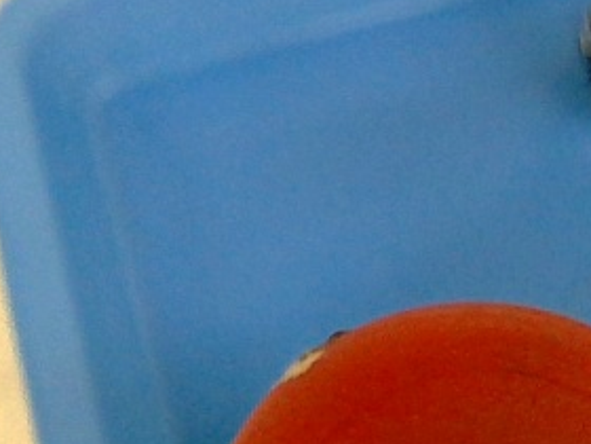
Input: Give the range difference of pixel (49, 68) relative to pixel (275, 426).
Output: 0.158 m
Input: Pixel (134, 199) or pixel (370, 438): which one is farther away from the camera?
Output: Pixel (134, 199)
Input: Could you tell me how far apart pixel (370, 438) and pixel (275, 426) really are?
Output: 0.008 m
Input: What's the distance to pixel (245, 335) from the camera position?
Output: 0.216 m
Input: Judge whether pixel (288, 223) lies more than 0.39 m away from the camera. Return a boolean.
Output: False
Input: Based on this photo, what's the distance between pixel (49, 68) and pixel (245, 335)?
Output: 0.086 m
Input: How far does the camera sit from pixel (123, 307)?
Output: 0.214 m
